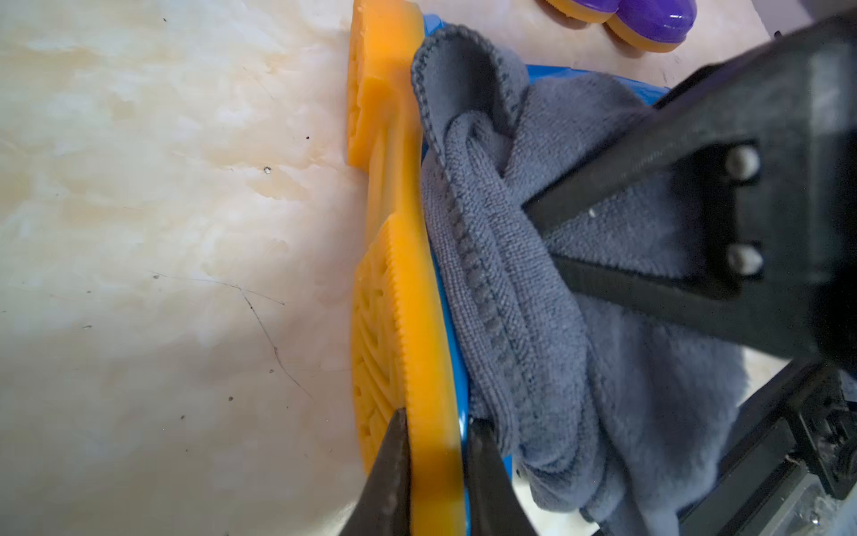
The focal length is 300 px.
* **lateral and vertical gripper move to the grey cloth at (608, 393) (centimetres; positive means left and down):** [-5.5, -1.1]
